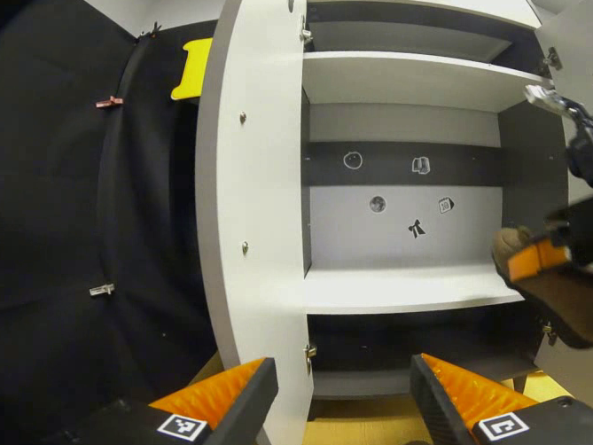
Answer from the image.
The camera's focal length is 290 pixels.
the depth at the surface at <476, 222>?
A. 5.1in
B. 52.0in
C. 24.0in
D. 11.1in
C. 24.0in
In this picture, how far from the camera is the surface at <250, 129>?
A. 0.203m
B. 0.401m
A. 0.203m
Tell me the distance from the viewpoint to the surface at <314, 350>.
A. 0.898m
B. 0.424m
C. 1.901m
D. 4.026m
B. 0.424m
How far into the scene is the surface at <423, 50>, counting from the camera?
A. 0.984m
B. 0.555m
B. 0.555m
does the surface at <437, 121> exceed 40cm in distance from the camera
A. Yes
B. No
A. Yes
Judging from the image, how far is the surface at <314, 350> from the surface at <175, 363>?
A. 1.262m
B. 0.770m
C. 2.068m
B. 0.770m
